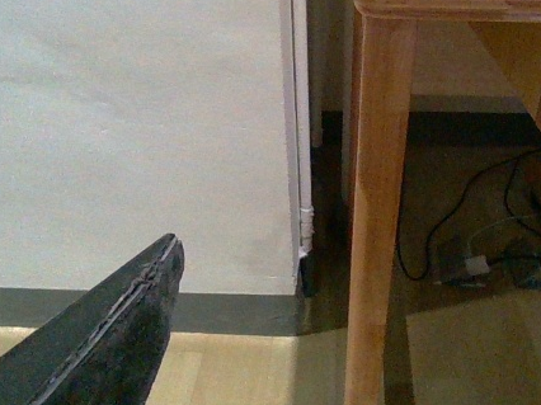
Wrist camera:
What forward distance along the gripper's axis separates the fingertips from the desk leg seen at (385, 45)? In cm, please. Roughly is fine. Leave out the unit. 27
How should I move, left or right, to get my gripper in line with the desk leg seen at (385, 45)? right
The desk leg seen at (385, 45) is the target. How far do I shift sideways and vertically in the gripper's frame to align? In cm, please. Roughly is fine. right: 2, down: 4
